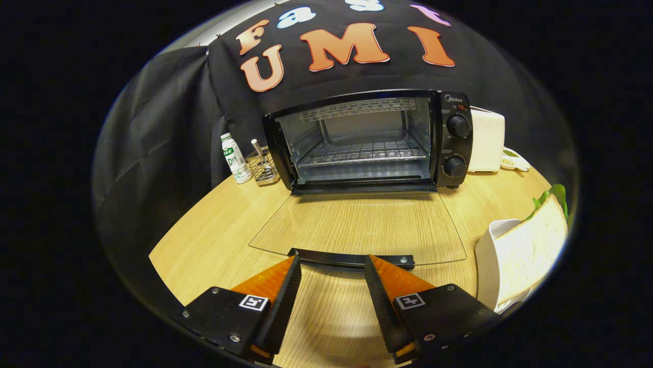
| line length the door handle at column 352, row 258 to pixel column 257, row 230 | 19.1cm |
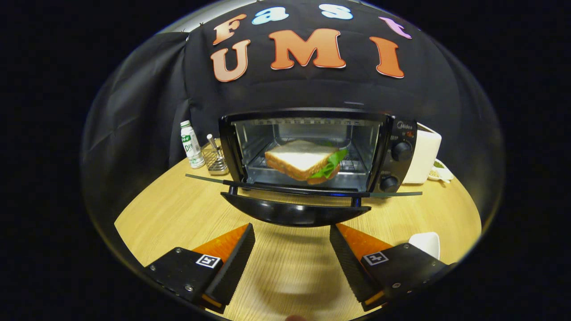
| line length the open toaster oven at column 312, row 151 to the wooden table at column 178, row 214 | 33.3cm |
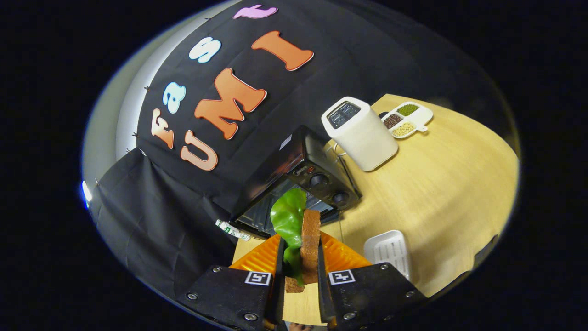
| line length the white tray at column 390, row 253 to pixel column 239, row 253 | 71.3cm |
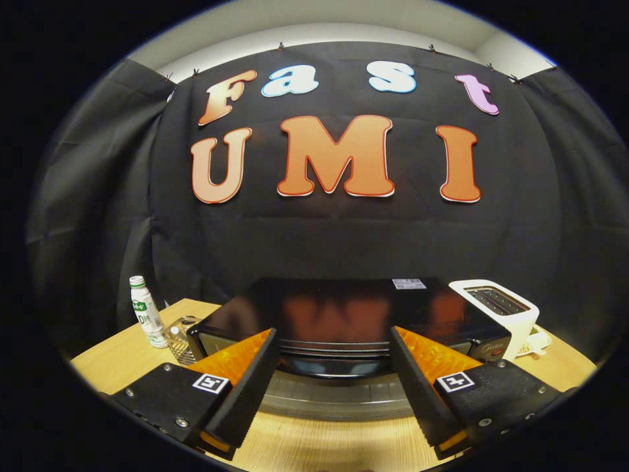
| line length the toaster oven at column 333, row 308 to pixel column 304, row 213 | 41.0cm |
